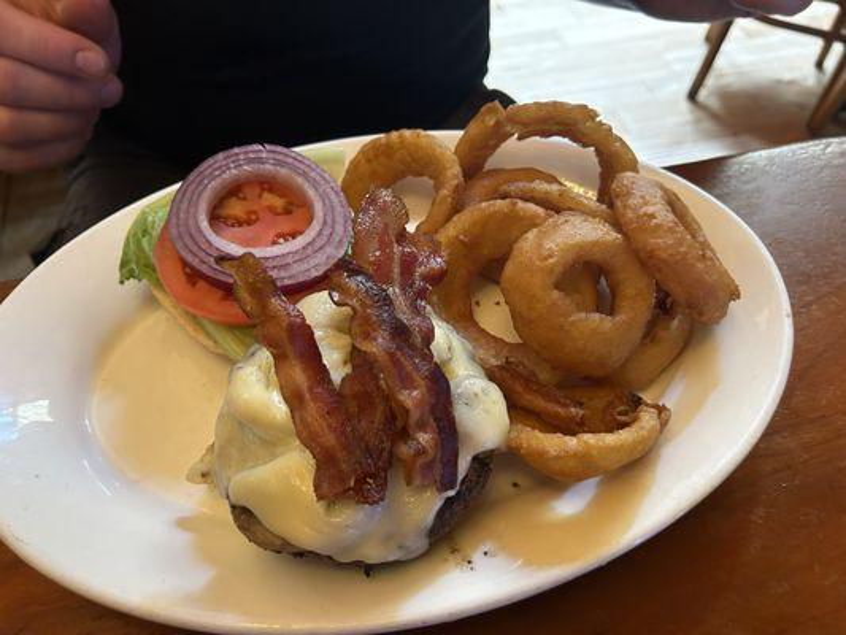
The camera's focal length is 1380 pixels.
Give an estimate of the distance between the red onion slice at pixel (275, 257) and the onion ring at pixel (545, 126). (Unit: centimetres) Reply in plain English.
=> The vector from the red onion slice at pixel (275, 257) to the onion ring at pixel (545, 126) has a length of 14.5 cm.
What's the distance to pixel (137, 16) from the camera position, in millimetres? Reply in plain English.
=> From the viewpoint of this photo, pixel (137, 16) is 766 mm away.
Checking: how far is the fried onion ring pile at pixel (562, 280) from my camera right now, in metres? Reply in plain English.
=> From the lens, the fried onion ring pile at pixel (562, 280) is about 0.614 m away.
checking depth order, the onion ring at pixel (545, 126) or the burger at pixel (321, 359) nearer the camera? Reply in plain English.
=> Between the onion ring at pixel (545, 126) and the burger at pixel (321, 359), the one that comes first in depth is the burger.
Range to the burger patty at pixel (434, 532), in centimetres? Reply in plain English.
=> The burger patty at pixel (434, 532) sits 52.1 cm from the camera.
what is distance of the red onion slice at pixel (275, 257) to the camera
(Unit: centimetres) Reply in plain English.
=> From the lens, the red onion slice at pixel (275, 257) is about 65.1 cm away.
